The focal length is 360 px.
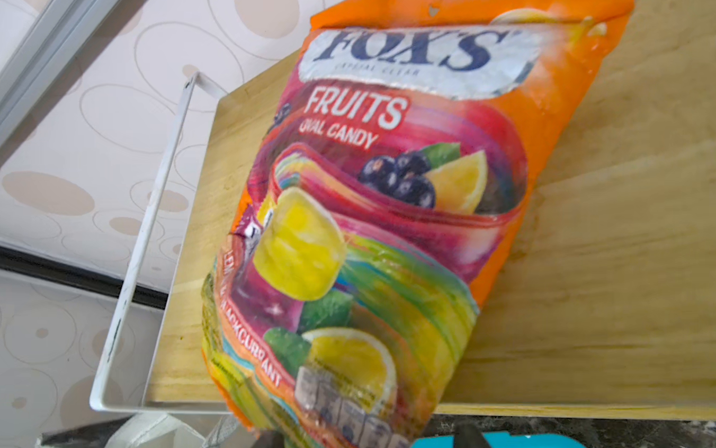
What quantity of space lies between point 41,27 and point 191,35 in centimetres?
11.4

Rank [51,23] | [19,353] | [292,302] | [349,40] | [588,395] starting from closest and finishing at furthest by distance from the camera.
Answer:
[588,395] → [292,302] → [349,40] → [51,23] → [19,353]

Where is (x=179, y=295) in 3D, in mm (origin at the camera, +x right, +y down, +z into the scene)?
(-104, 39, 210)

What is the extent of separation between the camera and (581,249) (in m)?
0.098

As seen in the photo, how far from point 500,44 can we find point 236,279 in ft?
0.374

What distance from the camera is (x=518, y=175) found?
0.316 ft

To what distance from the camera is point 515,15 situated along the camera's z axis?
11.4cm

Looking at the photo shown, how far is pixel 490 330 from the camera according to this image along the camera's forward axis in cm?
10.4

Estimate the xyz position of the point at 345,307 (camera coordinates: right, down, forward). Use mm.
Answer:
(-3, 22, 100)

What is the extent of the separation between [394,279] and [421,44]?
0.244 feet

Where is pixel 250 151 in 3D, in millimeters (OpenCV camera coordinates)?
(-66, -41, 224)

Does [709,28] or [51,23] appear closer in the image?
[709,28]

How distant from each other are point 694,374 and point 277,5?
1.223ft

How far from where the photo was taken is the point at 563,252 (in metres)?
0.101

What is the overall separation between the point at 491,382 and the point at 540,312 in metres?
0.023

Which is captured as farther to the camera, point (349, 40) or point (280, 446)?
point (349, 40)

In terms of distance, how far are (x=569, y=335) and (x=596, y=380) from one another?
11 millimetres

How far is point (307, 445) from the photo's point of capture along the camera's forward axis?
0.327ft

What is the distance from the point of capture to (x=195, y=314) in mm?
194

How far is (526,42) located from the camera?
0.103 meters

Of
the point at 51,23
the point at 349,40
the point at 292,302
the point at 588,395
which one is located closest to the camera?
the point at 588,395

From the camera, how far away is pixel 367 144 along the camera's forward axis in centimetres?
11.0
